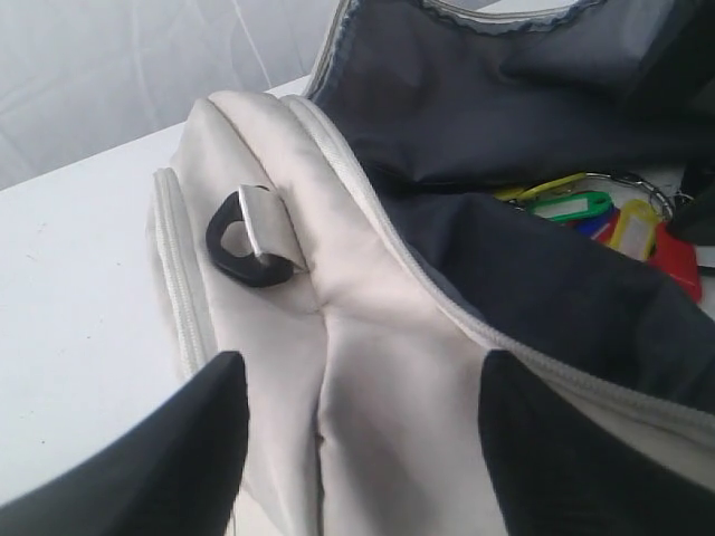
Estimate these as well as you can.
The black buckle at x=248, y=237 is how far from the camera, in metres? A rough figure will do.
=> 0.20 m
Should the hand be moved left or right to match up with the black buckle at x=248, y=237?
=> left
